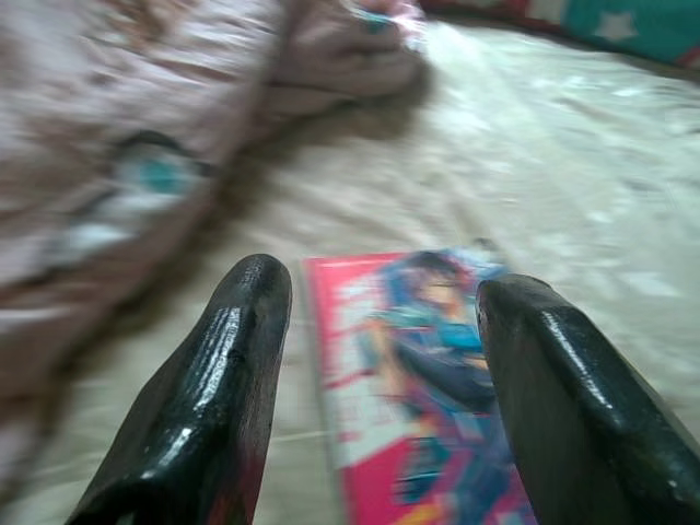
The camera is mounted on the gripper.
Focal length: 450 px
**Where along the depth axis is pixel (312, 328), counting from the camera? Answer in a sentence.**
Pixel (312, 328) sits 27.0 cm from the camera.

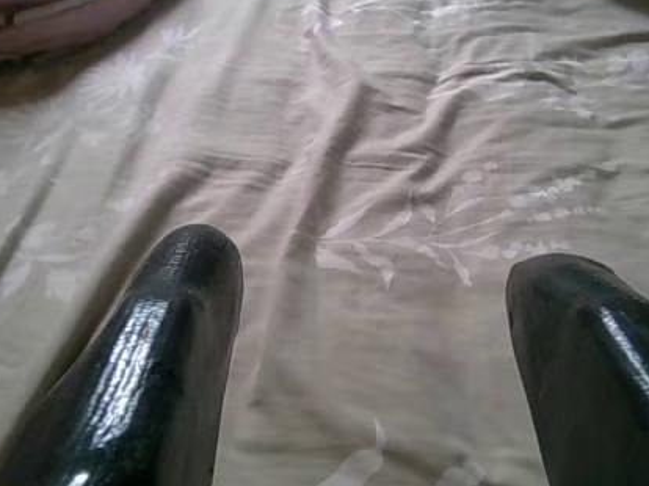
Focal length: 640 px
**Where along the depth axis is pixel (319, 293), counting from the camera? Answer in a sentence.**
Pixel (319, 293) sits 44.4 cm from the camera.

